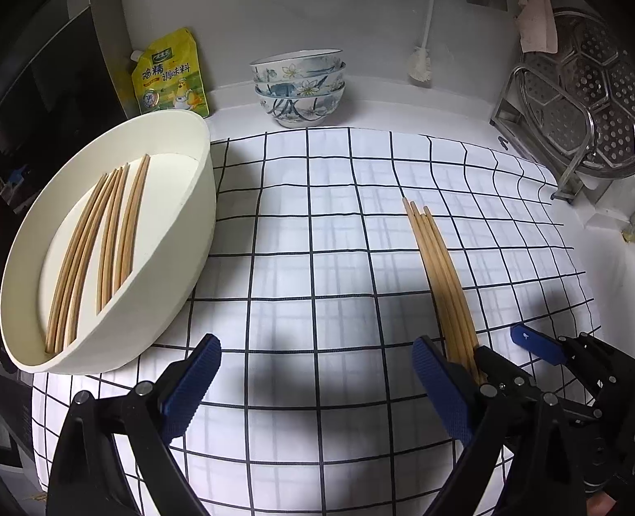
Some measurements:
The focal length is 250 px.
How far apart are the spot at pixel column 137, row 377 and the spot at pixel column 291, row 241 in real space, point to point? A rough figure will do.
approximately 17 cm

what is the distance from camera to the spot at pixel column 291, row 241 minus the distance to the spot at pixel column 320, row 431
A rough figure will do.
approximately 8 cm

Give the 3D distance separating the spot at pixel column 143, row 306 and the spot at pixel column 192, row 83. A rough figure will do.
approximately 37 cm

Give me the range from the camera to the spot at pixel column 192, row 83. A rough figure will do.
approximately 29 cm

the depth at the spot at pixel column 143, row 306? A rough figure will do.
approximately 12 cm

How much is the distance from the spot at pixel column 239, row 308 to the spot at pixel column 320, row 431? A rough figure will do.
approximately 10 cm

